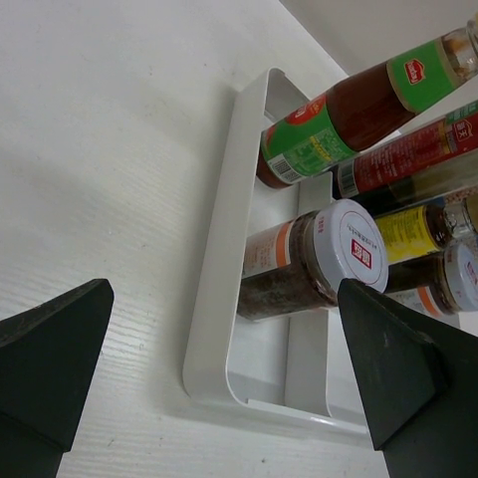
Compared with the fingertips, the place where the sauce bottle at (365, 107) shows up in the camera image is higher.
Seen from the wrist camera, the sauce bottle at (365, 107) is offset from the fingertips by 92 mm right.
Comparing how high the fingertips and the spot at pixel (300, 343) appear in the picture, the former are higher.
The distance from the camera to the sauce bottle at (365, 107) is 260 mm.
